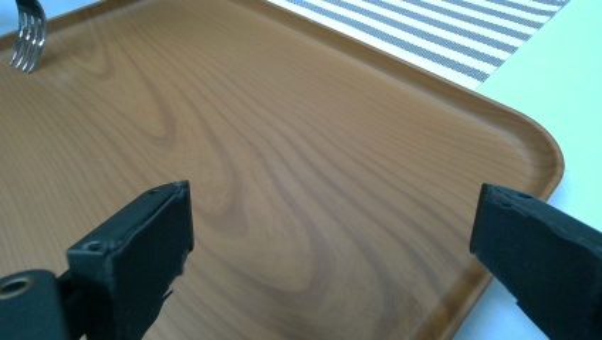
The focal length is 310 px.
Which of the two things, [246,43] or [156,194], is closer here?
[156,194]

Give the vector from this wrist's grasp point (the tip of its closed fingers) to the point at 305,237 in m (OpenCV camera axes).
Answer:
(-0.006, 0.024, 0.028)

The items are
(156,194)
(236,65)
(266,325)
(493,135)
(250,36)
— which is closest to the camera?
(156,194)

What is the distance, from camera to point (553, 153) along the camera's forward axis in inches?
5.92

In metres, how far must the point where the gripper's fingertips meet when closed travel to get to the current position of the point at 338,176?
0.050

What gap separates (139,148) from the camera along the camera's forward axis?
7.24 inches

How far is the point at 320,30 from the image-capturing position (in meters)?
0.240

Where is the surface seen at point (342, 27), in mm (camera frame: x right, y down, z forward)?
(36, -121, 262)

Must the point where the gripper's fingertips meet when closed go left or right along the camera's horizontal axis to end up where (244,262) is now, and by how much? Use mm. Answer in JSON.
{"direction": "left", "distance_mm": 33}

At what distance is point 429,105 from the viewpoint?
18.9 cm

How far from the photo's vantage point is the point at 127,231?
0.201 ft

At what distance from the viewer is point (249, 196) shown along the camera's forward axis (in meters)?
0.157

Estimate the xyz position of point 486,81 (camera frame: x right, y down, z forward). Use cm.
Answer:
(12.5, -5.9, 20.6)

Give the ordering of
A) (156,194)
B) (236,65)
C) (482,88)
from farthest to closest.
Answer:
(236,65)
(482,88)
(156,194)

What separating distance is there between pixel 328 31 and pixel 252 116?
98 mm

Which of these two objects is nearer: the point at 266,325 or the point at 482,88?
the point at 266,325

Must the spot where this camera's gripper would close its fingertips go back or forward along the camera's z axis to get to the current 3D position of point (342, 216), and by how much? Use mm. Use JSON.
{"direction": "forward", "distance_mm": 34}

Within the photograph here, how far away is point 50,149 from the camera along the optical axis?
0.188 m

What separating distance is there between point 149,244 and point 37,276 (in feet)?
0.061

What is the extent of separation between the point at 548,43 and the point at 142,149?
294 mm

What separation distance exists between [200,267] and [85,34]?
26.7 cm

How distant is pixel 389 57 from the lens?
207mm

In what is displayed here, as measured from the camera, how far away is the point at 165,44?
0.257m

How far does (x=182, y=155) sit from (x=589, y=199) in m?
0.210

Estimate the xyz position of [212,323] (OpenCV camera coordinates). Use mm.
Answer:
(-35, 61, 121)

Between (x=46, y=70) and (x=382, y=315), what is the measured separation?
300mm
